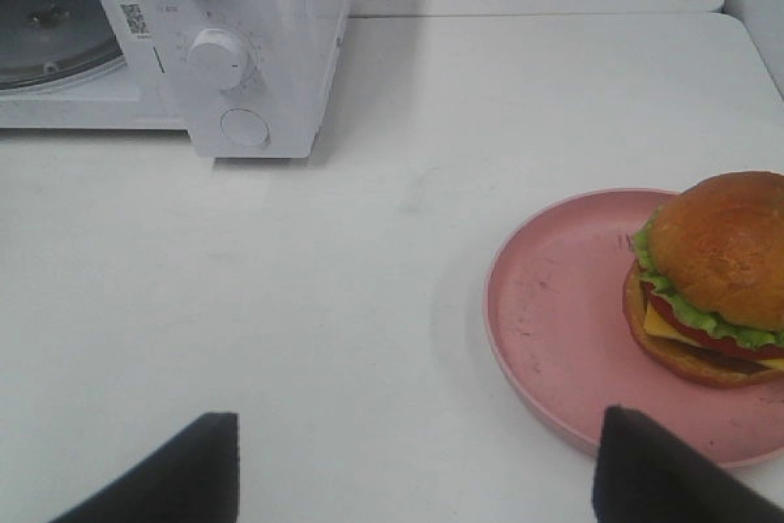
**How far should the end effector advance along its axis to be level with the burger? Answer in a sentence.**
Moving straight along its axis, the tool tip reaches the level of the burger after 8.0 inches.

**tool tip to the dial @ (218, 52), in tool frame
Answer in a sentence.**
Seen from the gripper's frame, the fingertips reach the dial @ (218, 52) by moving 4.8 inches left, 2.5 inches up and 14.0 inches forward.

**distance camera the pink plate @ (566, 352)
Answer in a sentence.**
The z-distance from the camera to the pink plate is 16.0 inches.

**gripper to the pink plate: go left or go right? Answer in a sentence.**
The pink plate lies to the gripper's right.

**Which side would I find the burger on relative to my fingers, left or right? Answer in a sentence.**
The burger lies to the gripper's right.

